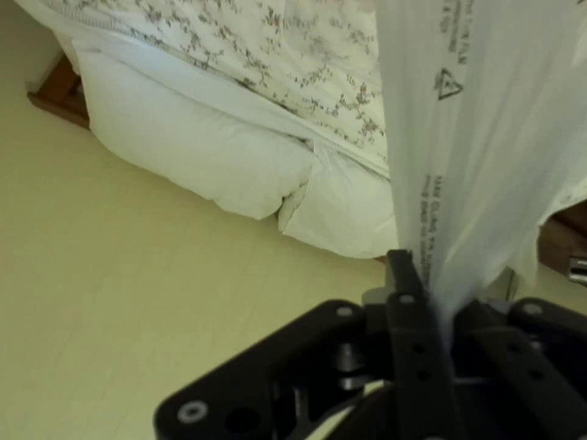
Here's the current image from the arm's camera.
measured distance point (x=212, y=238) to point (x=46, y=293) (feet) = 1.6
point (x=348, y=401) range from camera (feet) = 0.4
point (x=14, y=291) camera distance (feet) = 4.3
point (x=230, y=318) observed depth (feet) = 4.9
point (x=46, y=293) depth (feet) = 4.4
